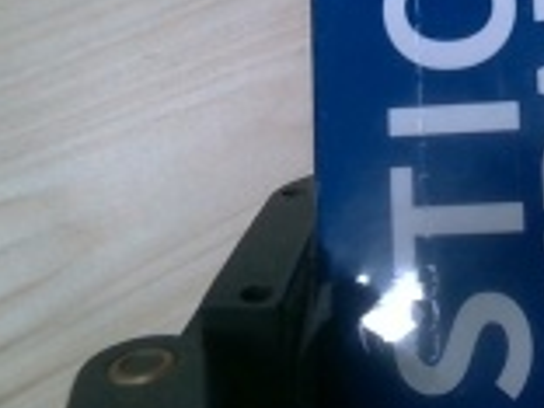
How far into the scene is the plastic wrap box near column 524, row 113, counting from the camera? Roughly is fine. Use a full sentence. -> Seen from the camera, the plastic wrap box near column 524, row 113 lies at a depth of 7 cm.
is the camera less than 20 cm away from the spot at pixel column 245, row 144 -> no
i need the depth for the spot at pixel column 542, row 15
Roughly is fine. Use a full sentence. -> The spot at pixel column 542, row 15 sits 7 cm from the camera.
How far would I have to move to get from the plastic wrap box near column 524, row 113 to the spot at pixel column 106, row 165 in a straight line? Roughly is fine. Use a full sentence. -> The spot at pixel column 106, row 165 lies at a distance from the plastic wrap box near column 524, row 113 of about 19 cm.
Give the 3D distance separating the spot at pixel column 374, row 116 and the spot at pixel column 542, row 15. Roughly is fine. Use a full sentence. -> The Euclidean distance from the spot at pixel column 374, row 116 to the spot at pixel column 542, row 15 measures 2 cm.
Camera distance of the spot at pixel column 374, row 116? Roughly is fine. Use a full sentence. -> The spot at pixel column 374, row 116 lies at roughly 7 cm from the camera.
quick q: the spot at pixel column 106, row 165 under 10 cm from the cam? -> no
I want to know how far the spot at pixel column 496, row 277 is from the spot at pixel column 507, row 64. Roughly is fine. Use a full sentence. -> Measured in 3D, the distance from the spot at pixel column 496, row 277 to the spot at pixel column 507, row 64 is 2 cm.
